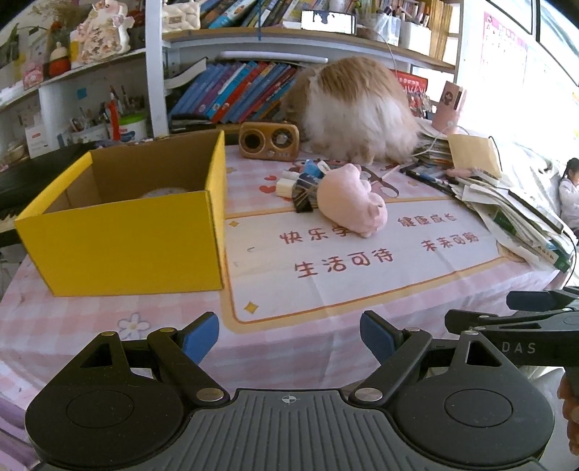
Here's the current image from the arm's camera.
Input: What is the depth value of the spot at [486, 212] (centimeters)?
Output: 44.6 cm
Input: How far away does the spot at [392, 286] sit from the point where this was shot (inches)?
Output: 11.8 in
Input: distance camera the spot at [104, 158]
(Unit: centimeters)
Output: 34.5 cm
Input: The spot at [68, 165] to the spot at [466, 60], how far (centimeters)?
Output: 124.1 cm
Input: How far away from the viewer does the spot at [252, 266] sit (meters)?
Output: 0.314 m
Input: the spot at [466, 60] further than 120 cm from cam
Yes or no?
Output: no
